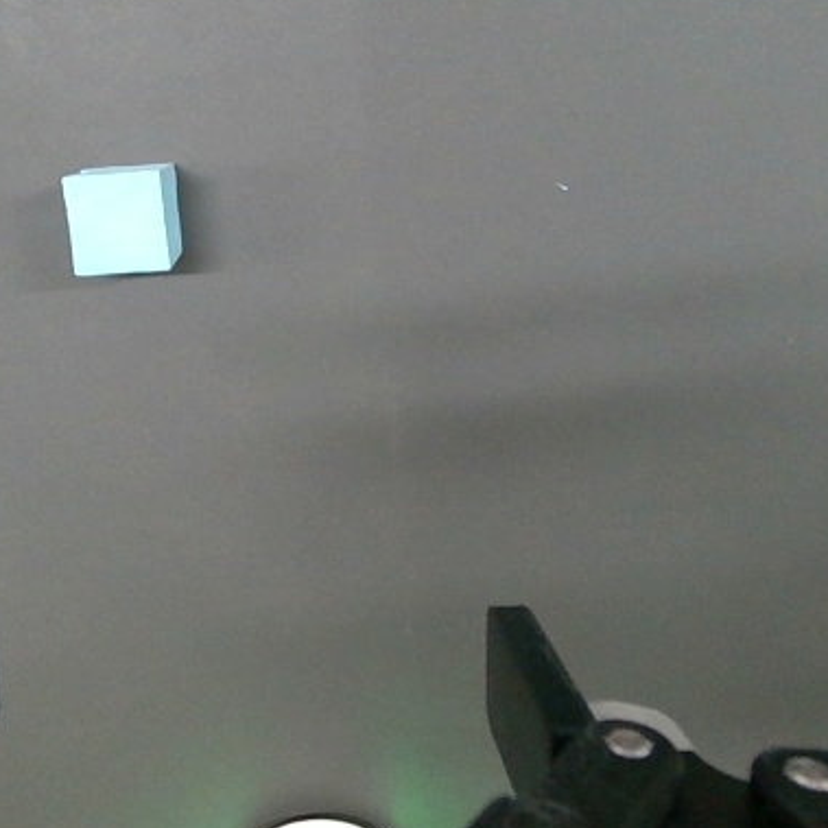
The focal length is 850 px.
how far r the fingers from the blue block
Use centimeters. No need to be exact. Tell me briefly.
Looks like 38 centimetres.

